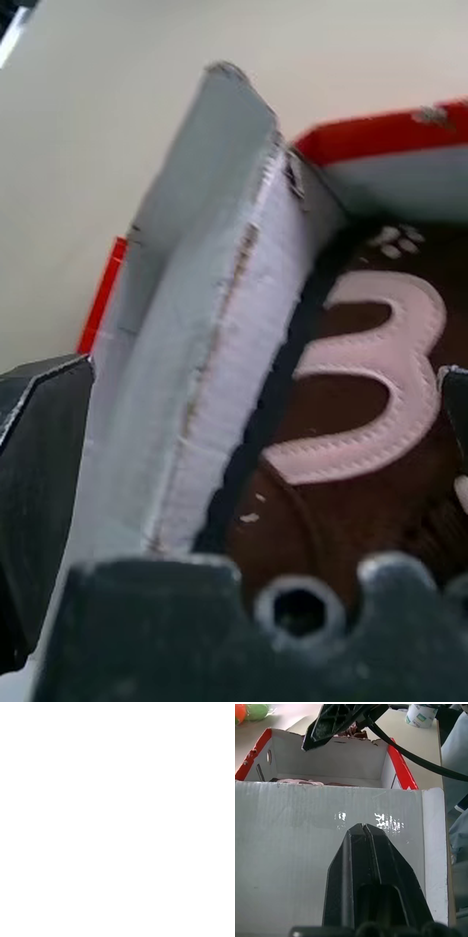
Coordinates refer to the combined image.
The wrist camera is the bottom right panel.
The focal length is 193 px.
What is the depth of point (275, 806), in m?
0.127
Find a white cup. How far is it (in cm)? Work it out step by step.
Pixel: (421, 714)
Opposite edges: (407, 713), (433, 719)
Apparent size = √((433 − 407)² + (719 − 713)²) = 27 px
Actual size ≈ 7.5 cm
Depth = focal length × actual size / apparent size = 193 × 7.5 / 27 = 53.6 cm
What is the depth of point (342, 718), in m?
0.161
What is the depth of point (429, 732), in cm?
54.3
